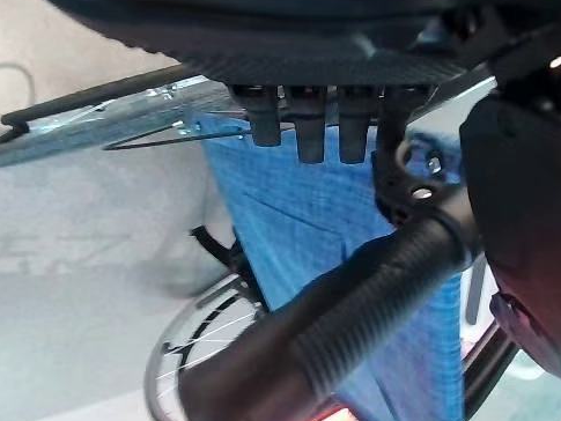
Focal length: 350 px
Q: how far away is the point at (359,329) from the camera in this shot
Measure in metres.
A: 0.101 metres, roughly.
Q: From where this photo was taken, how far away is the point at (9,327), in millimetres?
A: I'd estimate 708 millimetres.
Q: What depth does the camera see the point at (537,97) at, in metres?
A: I'd say 0.050 metres.
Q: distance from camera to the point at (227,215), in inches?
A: Estimated at 35.3 inches.
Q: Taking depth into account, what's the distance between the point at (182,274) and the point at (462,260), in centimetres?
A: It comes to 81.8 centimetres.
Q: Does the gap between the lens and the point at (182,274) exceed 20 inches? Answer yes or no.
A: yes
